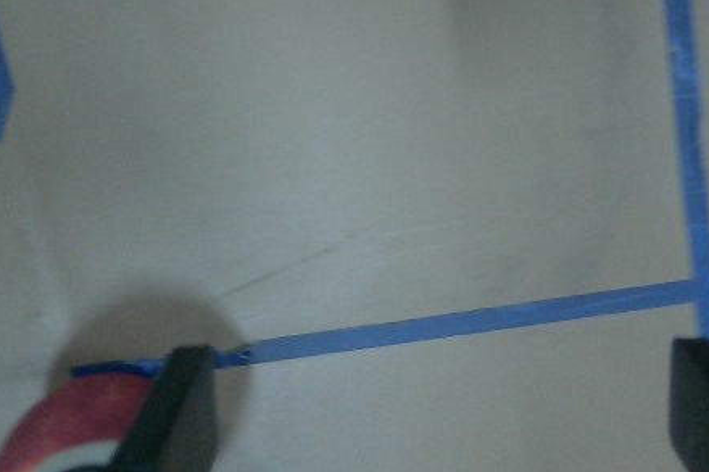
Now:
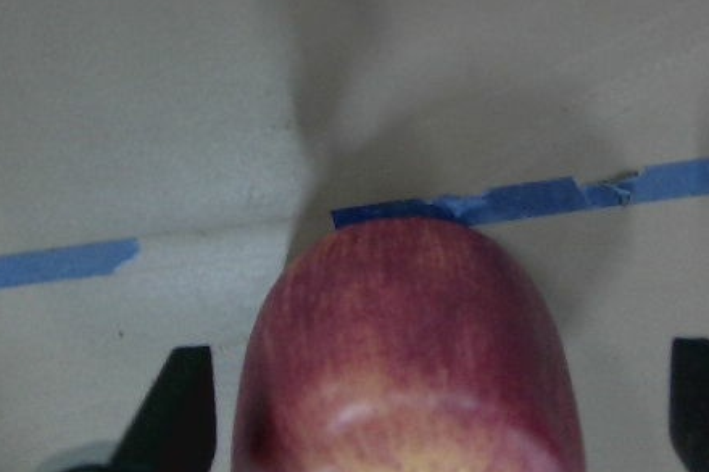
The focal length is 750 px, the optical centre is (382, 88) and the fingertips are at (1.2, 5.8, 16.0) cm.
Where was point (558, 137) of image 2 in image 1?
[202, 323]
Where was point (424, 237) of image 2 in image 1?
[110, 386]
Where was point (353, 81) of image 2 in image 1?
[80, 290]
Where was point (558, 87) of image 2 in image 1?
[198, 293]
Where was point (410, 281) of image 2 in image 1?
[87, 413]
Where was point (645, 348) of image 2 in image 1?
[279, 460]
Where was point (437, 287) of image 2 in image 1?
[100, 416]
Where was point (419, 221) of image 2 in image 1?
[114, 376]
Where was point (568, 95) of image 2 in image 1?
[205, 298]
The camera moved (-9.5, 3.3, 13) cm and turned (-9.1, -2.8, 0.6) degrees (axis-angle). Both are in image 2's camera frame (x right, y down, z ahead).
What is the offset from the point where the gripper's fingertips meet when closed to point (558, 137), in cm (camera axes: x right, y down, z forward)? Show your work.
In image 1: (202, 323)
Lens distortion: small
Without the rotation = (202, 323) rotated by (9.1, 2.8, -0.6) degrees = (248, 197)
Disparity in x = 248 − 558 = -310 px
Pixels from centre = 248 − 382 = -134 px
Depth = (focal length × move right − pixels from centre × move ahead) / disparity = (750 × (-9.5) − (-134) × 13) / (-310) = (-7125 − (-1742)) / (-310) = -5383 / (-310) = 17.4 cm
Right of the camera = (x − centre x) × depth / focal length = (558 − 382) × 17.4 / 750 = 4.1 cm
Down from the camera = (y − centre y) × depth / focal length = (137 − 88) × 17.4 / 750 = 1.1 cm
Offset = (right, down, depth) − fingertips = (4.1, 1.1, 17.4) − (1.2, 5.8, 16.0) = (2.9, -4.7, 1.4) cm
Between the fingers? no
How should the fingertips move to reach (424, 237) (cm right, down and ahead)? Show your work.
In image 1: (110, 386)
Lens distortion: small
Without the rotation = (110, 386) rotated by (9.1, 2.8, -0.6) degrees = (165, 254)
Disparity in x = 165 − 424 = -259 px
Pixels from centre = 165 − 382 = -217 px
Depth = (focal length × move right − pixels from centre × move ahead) / disparity = (750 × (-9.5) − (-217) × 13) / (-259) = (-7125 − (-2821)) / (-259) = -4304 / (-259) = 16.6 cm
Right of the camera = (x − centre x) × depth / focal length = (424 − 382) × 16.6 / 750 = 0.9 cm
Down from the camera = (y − centre y) × depth / focal length = (237 − 88) × 16.6 / 750 = 3.3 cm
Offset = (right, down, depth) − fingertips = (0.9, 3.3, 16.6) − (1.2, 5.8, 16.0) = (-0.3, -2.5, 0.6) cm
Between the fingers? no
